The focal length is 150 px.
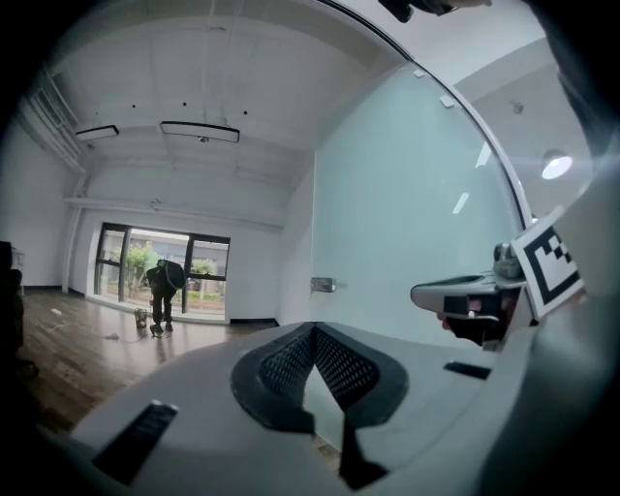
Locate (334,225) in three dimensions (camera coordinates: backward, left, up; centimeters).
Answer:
(-78.7, -12.9, 12.7)

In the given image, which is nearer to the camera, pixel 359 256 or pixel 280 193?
pixel 359 256

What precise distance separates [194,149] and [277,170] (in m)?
1.82

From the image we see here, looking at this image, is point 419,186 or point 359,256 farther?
point 359,256

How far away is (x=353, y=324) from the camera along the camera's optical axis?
607 millimetres

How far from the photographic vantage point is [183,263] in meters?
2.54

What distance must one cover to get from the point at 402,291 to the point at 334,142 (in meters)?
0.98

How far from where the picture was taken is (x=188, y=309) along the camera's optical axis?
8.083 ft

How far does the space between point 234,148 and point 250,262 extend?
7.564 ft

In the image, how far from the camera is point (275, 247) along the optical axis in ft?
10.53

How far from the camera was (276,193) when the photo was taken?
321.5 centimetres

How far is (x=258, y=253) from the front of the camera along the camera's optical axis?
9.966 ft

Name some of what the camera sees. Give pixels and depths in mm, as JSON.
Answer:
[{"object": "door", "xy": [408, 213], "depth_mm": 471}]

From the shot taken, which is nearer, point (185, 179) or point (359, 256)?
point (359, 256)

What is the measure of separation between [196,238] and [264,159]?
7.270 feet

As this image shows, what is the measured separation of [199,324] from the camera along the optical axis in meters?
2.21

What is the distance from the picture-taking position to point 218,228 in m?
2.82

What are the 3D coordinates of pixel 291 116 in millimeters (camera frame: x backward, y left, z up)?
(-1800, 309, 2045)
